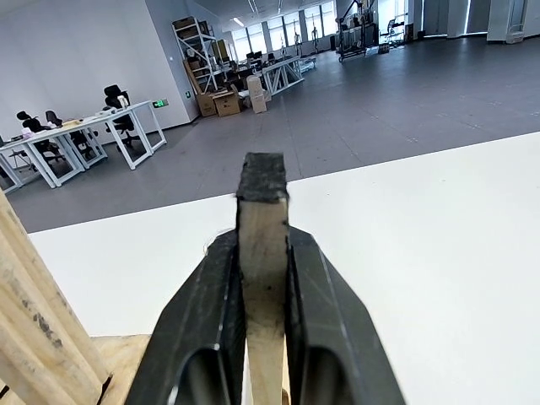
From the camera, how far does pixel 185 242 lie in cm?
34.0

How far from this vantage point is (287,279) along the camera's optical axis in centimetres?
6.9

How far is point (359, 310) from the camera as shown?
0.197 ft

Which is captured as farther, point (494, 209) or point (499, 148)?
point (499, 148)

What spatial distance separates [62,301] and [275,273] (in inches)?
4.90

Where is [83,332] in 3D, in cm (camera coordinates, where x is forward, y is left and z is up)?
(14.2, 10.1, -6.3)

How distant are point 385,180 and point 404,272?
0.544ft

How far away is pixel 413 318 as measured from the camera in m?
0.186

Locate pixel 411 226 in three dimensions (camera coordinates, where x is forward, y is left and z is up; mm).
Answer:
(265, -149, -8)

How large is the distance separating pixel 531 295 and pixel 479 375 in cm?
7.8

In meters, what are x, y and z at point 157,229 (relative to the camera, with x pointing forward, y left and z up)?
(0.385, 0.164, -0.017)

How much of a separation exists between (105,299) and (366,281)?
0.276 meters

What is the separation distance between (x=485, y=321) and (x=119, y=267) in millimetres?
371

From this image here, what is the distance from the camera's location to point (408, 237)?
25.2 centimetres

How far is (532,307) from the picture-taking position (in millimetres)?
171

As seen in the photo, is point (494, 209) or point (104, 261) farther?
point (104, 261)

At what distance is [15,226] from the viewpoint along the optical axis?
0.108m

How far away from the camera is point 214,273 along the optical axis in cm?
6.7

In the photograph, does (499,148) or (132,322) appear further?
(499,148)

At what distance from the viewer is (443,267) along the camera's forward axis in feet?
0.707

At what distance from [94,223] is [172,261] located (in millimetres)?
247

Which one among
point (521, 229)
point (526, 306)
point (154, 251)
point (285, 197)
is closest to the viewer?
point (285, 197)

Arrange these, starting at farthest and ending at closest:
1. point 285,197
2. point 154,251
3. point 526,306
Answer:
point 154,251
point 526,306
point 285,197
